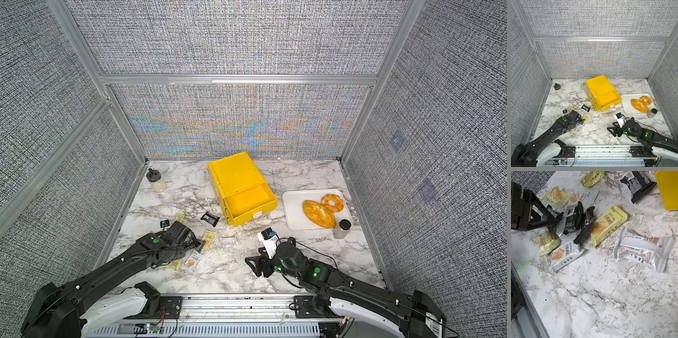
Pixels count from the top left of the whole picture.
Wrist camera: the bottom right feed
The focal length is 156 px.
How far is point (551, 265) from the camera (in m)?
0.33
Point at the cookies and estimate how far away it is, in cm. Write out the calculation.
Pixel: (607, 225)
Endpoints: (590, 238), (622, 210)
Apparent size = √((622 − 590)² + (238 − 210)²) = 43 px
True size ≈ 7.9 cm
Depth = focal length × true size / apparent size = 156 × 7.9 / 43 = 28.7 cm
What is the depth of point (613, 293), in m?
0.25
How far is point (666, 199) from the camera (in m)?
0.24
